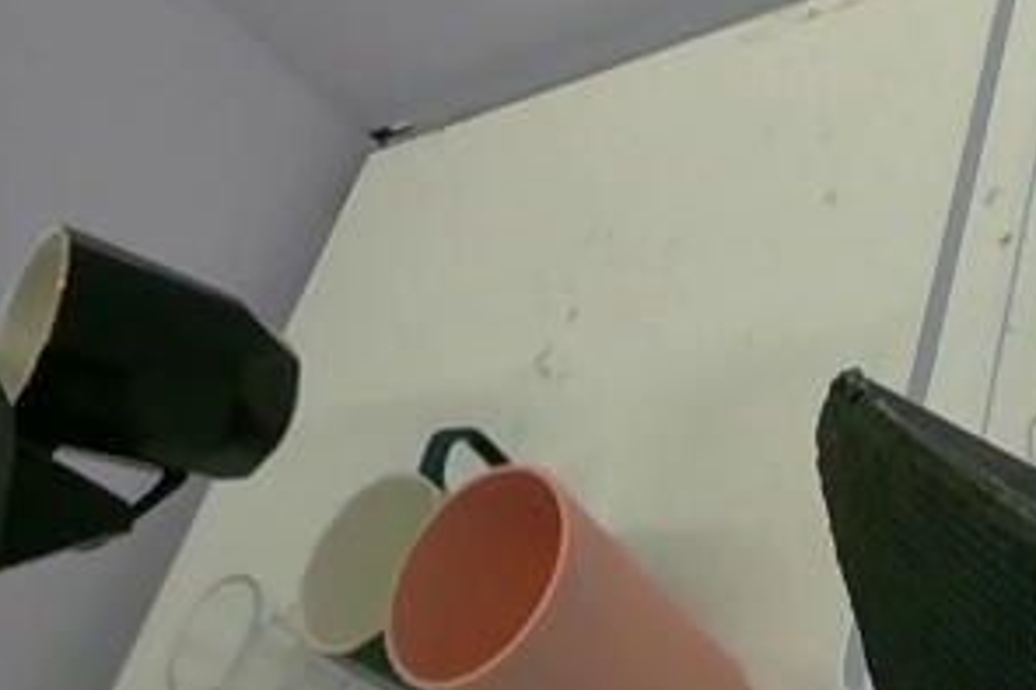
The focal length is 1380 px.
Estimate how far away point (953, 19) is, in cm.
69.1
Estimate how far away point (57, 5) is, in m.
0.994
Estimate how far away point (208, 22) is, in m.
1.076
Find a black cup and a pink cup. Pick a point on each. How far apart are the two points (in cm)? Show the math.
Black cup: at (127, 359), depth ≈ 50.8 cm
Pink cup: at (603, 628), depth ≈ 46.7 cm
Gap in the image plane ≈ 19.1 cm
Depth gap = 50.8 - 46.7 = 4.1 cm
Distance = √(gap in the image plane² + depth gap²) = √(19.1² + 4.1²) = 19.5 cm
